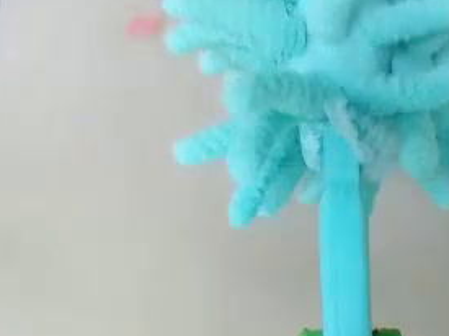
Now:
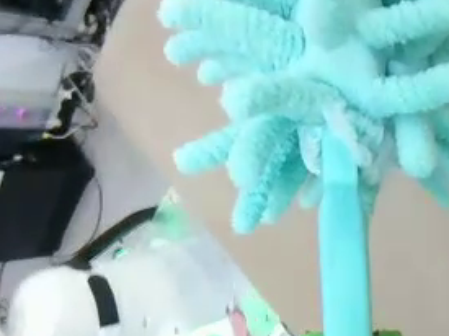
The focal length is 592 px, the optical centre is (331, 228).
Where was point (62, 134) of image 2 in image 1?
out of view
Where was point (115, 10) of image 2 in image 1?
out of view
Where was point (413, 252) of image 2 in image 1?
out of view
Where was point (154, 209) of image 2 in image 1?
out of view
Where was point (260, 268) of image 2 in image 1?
out of view
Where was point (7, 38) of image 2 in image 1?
out of view
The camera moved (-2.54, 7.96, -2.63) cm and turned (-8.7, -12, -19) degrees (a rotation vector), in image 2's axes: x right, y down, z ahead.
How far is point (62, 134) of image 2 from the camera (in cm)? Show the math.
In image 1: out of view, so can't triangulate
Depth: about 206.7 cm
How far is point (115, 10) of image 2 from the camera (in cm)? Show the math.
In image 1: out of view, so can't triangulate
Depth: about 194.8 cm
